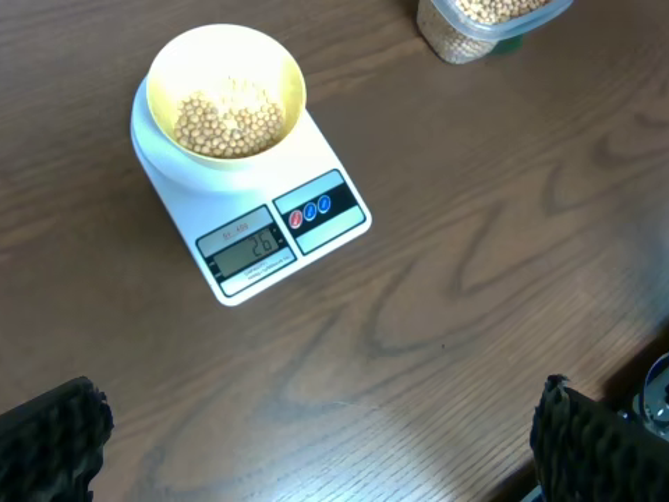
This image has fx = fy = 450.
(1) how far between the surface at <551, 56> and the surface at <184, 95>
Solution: Around 0.405 metres
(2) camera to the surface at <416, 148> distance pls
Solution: Around 0.449 metres
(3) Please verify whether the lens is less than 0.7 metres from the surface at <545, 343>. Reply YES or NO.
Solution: YES
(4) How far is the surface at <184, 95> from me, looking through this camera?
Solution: Around 0.371 metres
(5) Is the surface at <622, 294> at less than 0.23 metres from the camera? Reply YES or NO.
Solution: NO
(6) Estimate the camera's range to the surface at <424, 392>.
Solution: Around 0.385 metres
